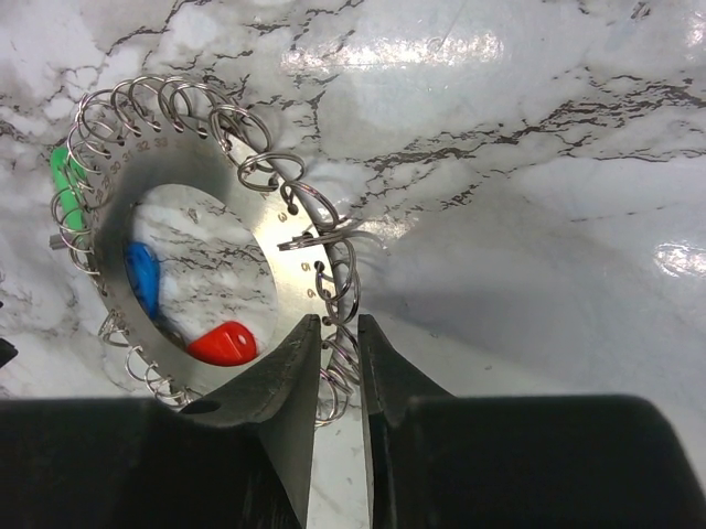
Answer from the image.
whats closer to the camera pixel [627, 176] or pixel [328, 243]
pixel [627, 176]
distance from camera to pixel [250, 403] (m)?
0.075
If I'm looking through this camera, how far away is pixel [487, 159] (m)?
0.122
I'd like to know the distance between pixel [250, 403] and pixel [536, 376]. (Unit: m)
0.102
